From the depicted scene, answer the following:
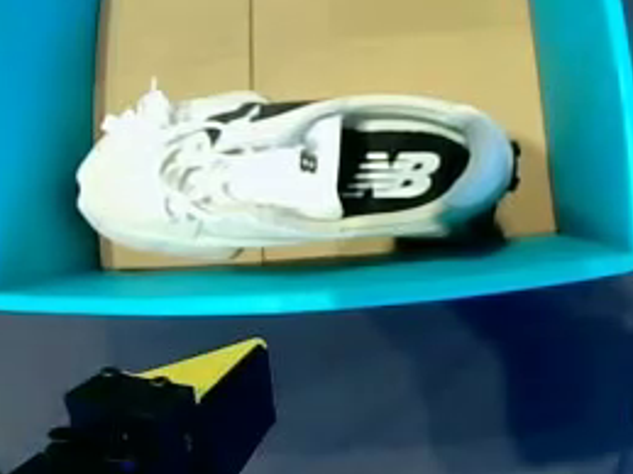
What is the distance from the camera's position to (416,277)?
238 mm

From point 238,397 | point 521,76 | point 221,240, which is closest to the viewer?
point 238,397

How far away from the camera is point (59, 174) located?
1.166 feet

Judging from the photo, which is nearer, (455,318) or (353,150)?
(353,150)

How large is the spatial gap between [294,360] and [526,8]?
31.3 cm

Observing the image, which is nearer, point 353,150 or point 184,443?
point 184,443

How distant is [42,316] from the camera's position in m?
0.43

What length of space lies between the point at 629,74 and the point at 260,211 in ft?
0.65

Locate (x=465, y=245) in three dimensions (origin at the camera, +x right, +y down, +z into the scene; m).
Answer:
(0.097, 0.006, 0.327)

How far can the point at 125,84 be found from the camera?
388 mm

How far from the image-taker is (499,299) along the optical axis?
347mm

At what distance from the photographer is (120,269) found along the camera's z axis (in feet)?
1.30

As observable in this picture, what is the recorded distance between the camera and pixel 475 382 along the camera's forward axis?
0.35m

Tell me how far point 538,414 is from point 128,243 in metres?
0.32

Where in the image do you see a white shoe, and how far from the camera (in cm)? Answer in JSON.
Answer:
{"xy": [289, 177], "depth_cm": 26.3}

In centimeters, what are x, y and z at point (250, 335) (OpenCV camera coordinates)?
(-5.2, 7.5, 38.5)

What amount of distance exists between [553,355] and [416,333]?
0.10 m

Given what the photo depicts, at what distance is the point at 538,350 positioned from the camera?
0.34 metres
